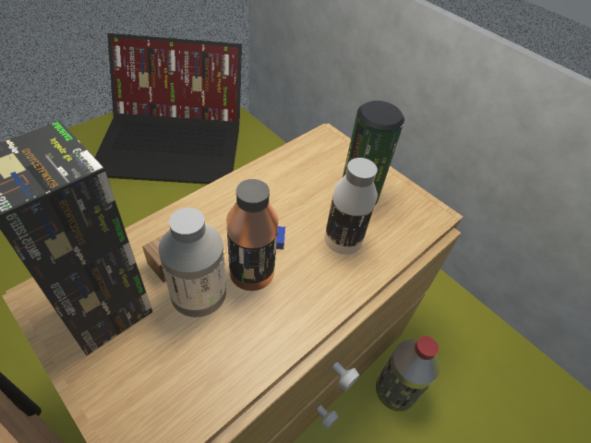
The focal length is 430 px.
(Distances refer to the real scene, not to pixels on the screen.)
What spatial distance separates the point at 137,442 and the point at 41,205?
218 millimetres

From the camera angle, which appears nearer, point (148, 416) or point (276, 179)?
point (148, 416)

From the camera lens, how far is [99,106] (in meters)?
2.645

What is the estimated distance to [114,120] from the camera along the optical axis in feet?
3.659

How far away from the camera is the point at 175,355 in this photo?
1.367 feet

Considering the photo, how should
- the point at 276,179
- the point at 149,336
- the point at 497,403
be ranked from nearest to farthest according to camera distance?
1. the point at 149,336
2. the point at 276,179
3. the point at 497,403

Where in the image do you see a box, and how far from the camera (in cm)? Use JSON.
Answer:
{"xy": [70, 233], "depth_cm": 30.7}

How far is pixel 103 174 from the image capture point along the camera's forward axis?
0.973 feet

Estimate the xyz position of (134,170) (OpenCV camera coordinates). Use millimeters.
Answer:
(-373, -119, 1004)

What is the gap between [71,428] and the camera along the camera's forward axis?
0.653 meters

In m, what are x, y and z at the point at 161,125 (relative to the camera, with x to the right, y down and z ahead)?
(-0.345, -0.246, 1.114)

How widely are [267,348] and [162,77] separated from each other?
0.881m

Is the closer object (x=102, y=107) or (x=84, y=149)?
(x=84, y=149)

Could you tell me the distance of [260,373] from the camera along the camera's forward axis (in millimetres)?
412

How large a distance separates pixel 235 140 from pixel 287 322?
73.7cm

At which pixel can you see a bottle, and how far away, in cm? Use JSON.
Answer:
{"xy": [193, 264], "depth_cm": 38.2}

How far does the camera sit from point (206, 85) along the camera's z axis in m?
1.105

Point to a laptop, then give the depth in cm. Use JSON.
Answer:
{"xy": [172, 109], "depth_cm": 112.3}

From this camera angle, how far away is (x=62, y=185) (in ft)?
0.917

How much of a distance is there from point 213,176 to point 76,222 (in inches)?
28.15
